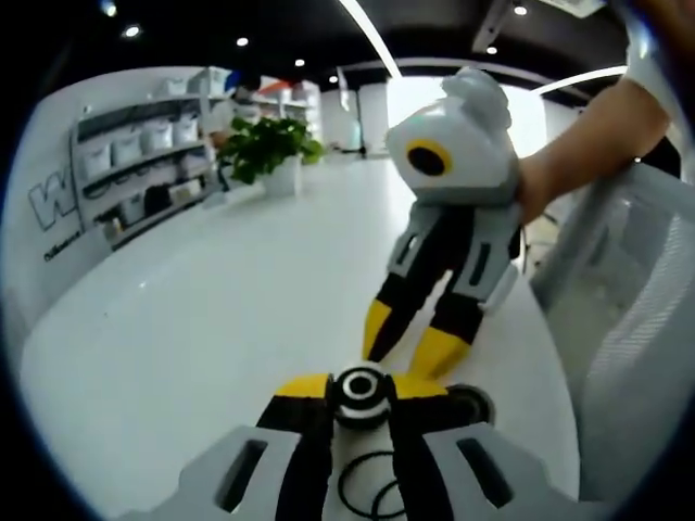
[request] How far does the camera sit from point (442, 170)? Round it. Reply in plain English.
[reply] Point (442, 170) sits about 11cm away.
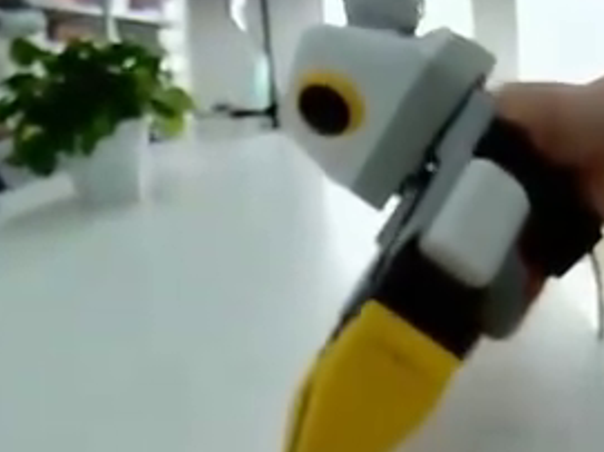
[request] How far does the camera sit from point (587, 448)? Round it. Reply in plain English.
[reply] Point (587, 448) sits about 16cm away.
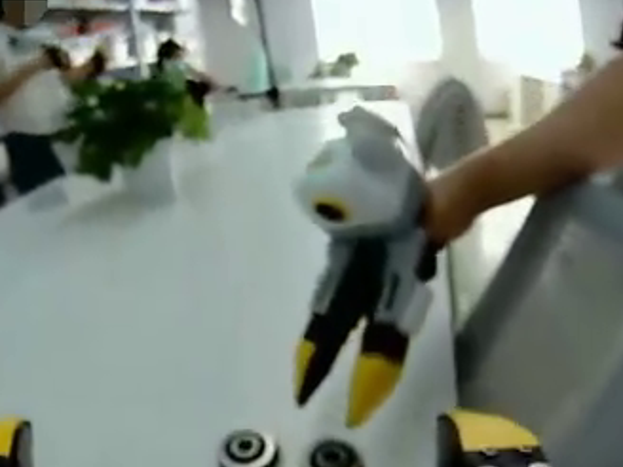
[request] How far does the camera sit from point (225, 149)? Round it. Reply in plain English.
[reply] Point (225, 149) sits about 127cm away.
